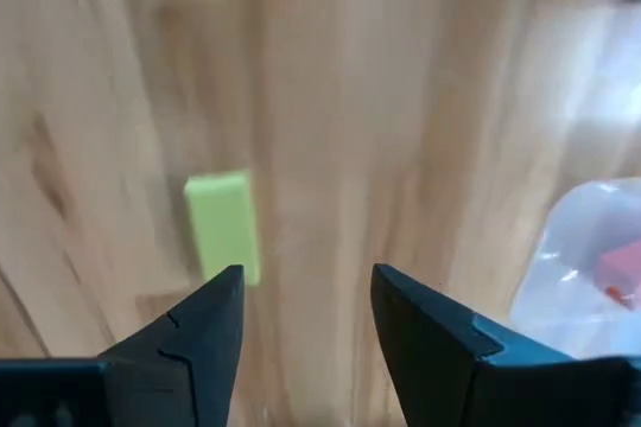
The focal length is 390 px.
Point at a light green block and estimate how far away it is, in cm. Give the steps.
Pixel: (216, 193)
Edge pixels: (194, 234), (255, 227)
Size in pixels = √((255 - 194)² + (234 - 227)²) = 61 px
Real size ≈ 3.1 cm
Depth = focal length · real size / size in pixels = 390 · 3.1 / 61 = 19.8 cm
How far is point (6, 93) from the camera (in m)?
0.157
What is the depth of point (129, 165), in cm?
18.1
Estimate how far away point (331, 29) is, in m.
0.168
